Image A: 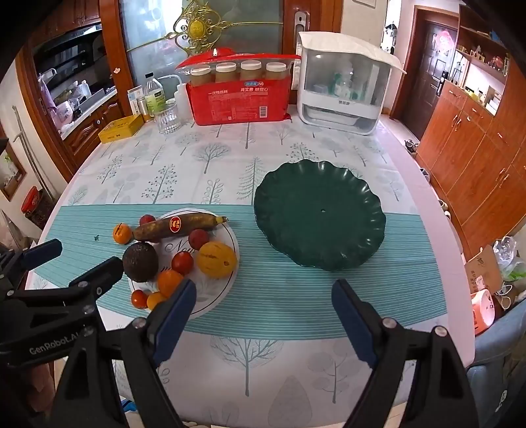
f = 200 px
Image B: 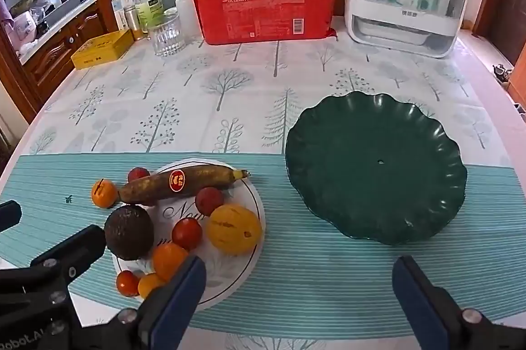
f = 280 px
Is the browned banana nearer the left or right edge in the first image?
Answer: left
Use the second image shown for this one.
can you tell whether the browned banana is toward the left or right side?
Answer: left
